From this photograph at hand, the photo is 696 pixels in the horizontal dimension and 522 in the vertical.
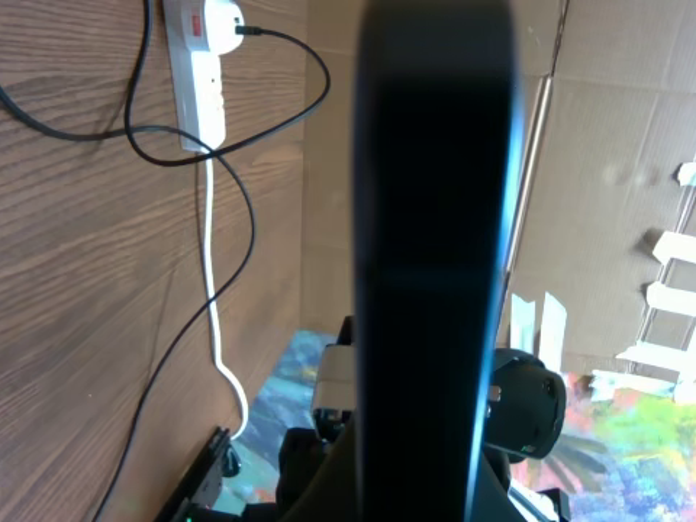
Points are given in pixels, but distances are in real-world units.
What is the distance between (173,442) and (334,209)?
54.4 cm

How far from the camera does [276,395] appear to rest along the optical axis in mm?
1204

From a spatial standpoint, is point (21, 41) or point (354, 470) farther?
point (21, 41)

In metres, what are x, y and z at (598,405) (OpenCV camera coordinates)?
(0.585, 0.338, 1.046)

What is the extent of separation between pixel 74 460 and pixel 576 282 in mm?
889

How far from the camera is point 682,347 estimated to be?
947 millimetres

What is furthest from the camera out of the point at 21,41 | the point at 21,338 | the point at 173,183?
the point at 173,183

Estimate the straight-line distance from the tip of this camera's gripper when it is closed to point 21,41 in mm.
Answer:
358

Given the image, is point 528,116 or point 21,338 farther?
point 528,116

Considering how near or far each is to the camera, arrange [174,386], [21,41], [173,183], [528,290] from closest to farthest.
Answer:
[21,41] < [173,183] < [174,386] < [528,290]

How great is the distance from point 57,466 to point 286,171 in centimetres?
57.2

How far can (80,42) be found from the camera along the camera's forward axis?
367mm

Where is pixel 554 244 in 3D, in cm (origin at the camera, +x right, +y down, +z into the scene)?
(42.1, -3.4, 92.3)

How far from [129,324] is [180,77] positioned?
9.68 inches

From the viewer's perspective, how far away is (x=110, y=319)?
1.465ft

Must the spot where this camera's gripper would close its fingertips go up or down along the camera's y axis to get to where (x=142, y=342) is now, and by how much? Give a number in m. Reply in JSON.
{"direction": "down", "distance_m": 0.050}

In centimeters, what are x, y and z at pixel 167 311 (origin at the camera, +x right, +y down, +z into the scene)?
(-19.6, 5.5, 53.7)

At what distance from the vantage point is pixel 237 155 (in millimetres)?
654

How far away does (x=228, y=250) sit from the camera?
2.198ft

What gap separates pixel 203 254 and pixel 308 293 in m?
0.486

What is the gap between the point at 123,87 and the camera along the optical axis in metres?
0.419

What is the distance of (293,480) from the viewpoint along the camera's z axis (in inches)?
7.91

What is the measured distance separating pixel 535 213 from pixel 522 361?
69.2 cm

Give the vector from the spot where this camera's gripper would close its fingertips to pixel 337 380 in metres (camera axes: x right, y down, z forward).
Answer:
(-0.012, 0.007, 0.069)

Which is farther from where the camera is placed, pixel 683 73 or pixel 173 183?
pixel 683 73

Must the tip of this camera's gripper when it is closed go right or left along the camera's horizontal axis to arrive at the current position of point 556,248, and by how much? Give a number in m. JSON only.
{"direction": "right", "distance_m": 0.417}

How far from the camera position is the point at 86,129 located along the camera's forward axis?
1.259 feet
